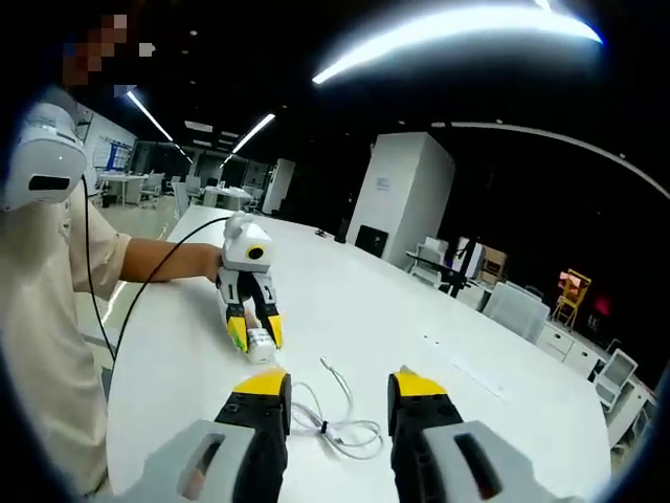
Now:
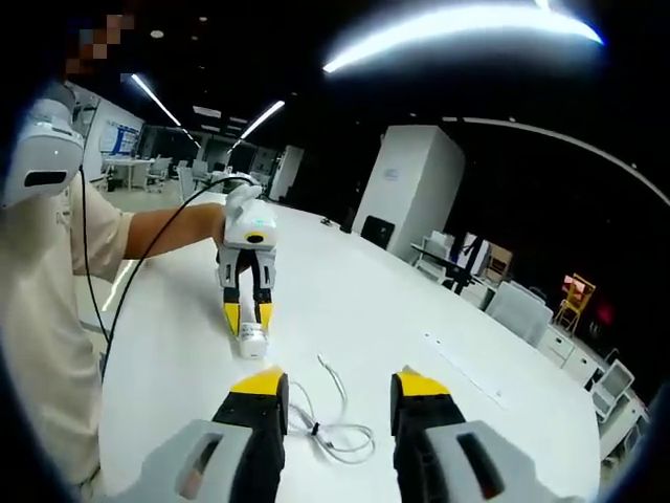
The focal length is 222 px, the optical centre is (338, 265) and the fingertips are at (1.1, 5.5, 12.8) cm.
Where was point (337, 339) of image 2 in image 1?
[339, 342]
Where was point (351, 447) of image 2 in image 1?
[359, 443]
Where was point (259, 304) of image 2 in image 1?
[267, 317]
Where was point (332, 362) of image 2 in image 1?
[335, 364]
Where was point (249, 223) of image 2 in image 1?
[249, 239]
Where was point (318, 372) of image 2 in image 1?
[323, 374]
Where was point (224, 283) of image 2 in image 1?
[227, 300]
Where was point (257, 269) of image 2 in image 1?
[257, 289]
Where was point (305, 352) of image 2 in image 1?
[309, 357]
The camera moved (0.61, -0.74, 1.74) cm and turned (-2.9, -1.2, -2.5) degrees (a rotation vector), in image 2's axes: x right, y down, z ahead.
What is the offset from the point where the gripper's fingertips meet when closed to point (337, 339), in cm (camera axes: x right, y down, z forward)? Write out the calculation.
Match in image 1: (339, 342)
Lens distortion: small
With the camera's turn undone = (339, 342) rotated by (2.9, 1.2, 2.5) degrees = (341, 330)
Parallax in y = 330 - 339 = -9 px, too small to triangulate
Estimated depth: about 37.3 cm
Right of the camera: about -0.1 cm
Down from the camera: about 12.8 cm
From the fingertips = (right, down, depth) - fingertips = (-0.1, 12.8, 37.3) - (1.1, 5.5, 12.8) = (-1.2, 7.3, 24.5) cm
Would closing now pinch that exact spot? no
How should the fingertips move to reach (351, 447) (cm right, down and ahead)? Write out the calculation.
Match in image 1: (359, 443)
Lens distortion: too large to triangulate
Estimated depth: about 17.8 cm
Right of the camera: about 1.4 cm
Down from the camera: about 19.5 cm
From the fingertips = (right, down, depth) - fingertips = (1.4, 19.5, 17.8) - (1.1, 5.5, 12.8) = (0.3, 14.0, 5.0) cm
Would closing now pinch that exact spot? no
